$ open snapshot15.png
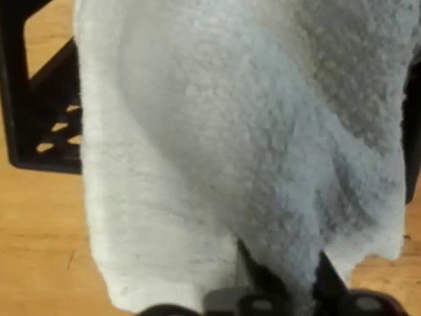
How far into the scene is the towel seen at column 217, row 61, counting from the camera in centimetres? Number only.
13.6
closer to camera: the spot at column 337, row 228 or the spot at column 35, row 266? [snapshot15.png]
spot at column 337, row 228
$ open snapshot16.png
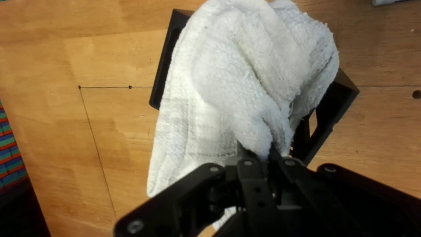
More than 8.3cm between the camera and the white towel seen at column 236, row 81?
Yep.
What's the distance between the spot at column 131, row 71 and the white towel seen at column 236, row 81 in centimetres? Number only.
26.4
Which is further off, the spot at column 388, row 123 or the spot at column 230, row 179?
spot at column 388, row 123
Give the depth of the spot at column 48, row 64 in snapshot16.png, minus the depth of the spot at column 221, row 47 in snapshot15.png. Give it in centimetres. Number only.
27.4
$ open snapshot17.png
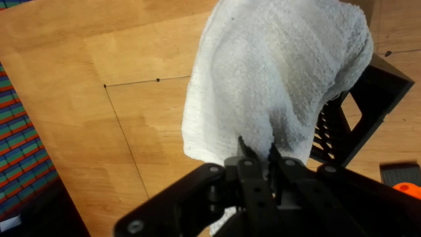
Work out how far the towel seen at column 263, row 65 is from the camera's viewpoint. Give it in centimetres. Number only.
12.8
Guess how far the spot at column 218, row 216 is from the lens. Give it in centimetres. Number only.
12.2
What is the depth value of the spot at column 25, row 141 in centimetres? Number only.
71.0
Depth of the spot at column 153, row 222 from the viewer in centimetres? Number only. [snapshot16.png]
8.6
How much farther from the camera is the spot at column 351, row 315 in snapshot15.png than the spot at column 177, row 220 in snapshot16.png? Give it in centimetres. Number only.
3.4
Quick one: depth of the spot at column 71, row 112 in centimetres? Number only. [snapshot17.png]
44.9
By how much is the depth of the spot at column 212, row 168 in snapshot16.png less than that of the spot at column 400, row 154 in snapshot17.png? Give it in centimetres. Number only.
17.9
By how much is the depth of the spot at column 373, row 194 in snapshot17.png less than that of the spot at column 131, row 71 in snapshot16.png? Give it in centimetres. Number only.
25.7
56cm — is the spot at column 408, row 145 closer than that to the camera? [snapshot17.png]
Yep.
